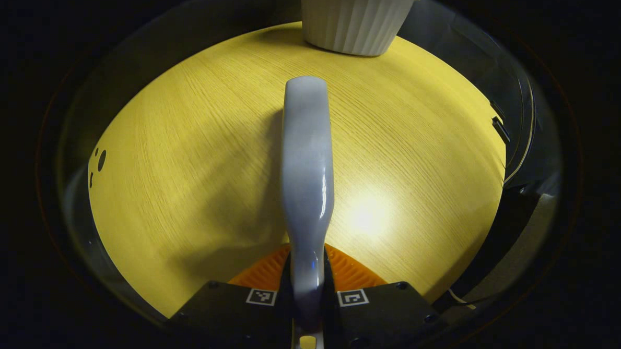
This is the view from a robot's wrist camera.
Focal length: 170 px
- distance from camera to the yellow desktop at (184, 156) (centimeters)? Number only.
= 14.1
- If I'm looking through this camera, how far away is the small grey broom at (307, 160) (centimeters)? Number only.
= 8.6
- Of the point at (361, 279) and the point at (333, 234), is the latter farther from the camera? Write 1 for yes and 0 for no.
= 1
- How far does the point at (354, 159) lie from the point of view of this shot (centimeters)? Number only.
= 15.8
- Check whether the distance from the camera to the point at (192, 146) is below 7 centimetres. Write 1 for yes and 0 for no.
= 0
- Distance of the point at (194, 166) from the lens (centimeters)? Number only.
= 14.0
